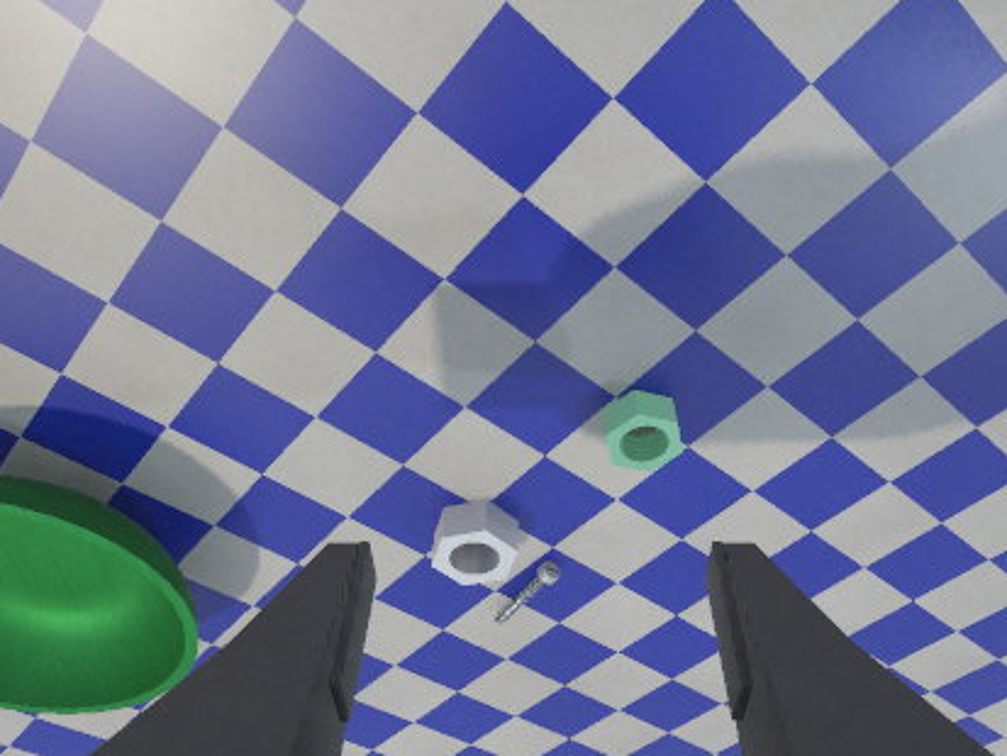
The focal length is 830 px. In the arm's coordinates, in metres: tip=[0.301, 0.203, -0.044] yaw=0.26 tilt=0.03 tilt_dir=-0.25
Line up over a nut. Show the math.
Nut: at (644, 445)
Where the gripper would land: (535, 406)
Gap right in the picture ≈ 0.025 m
Gap up in the picture ≈ -0.010 m
Picture right, in the arm's axes = (cos(yaw), sin(yaw)) = (cos(0.26), sin(0.26)) = (0.966, 0.257)
Picture up, in the arm's axes = (-sin(yaw), cos(yaw)) = (-0.257, 0.966)
Move = gap right · picture right + gap up · picture up = 0.025 · (0.966, 0.257) + (-0.010) · (-0.257, 0.966) = (0.027, -0.003) m
Target = tip + move = (0.301, 0.203) + (0.027, -0.003) = (0.328, 0.200) m
Distance to move = √(0.027² + (-0.003)²) = 0.027 m
Already lined up (within 0.02 m)? 0.027 ≥ 0.02, so no
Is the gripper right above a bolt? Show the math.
Bolt: at (544, 576)
Where the gripper would land: (535, 406)
Gap right in the picture ≈ 0.002 m
Gap up in the picture ≈ -0.055 m
Picture right, in the arm's axes = (cos(yaw), sin(yaw)) = (cos(0.26), sin(0.26)) = (0.966, 0.257)
Picture up, in the arm's axes = (-sin(yaw), cos(yaw)) = (-0.257, 0.966)
Move = gap right · picture right + gap up · picture up = 0.002 · (0.966, 0.257) + (-0.055) · (-0.257, 0.966) = (0.016, -0.053) m
Target = tip + move = (0.301, 0.203) + (0.016, -0.053) = (0.317, 0.150) m
Distance to move = √(0.016² + (-0.053)²) = 0.055 m
Lined up (within 0.02 m)? 0.055 ≥ 0.02, so no
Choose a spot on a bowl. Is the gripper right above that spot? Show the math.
Bowl: at (3, 593)
Where the gripper would land: (535, 406)
Gap right in the picture ≈ -0.141 m
Gap up in the picture ≈ -0.059 m
Picture right, in the arm's axes = (cos(yaw), sin(yaw)) = (cos(0.26), sin(0.26)) = (0.966, 0.257)
Picture up, in the arm's axes = (-sin(yaw), cos(yaw)) = (-0.257, 0.966)
Move = gap right · picture right + gap up · picture up = -0.141 · (0.966, 0.257) + (-0.059) · (-0.257, 0.966) = (-0.121, -0.093) m
Target = tip + move = (0.301, 0.203) + (-0.121, -0.093) = (0.180, 0.110) m
Distance to move = √((-0.121)² + (-0.093)²) = 0.153 m
Lined up (within 0.02 m)? 0.153 ≥ 0.02, so no
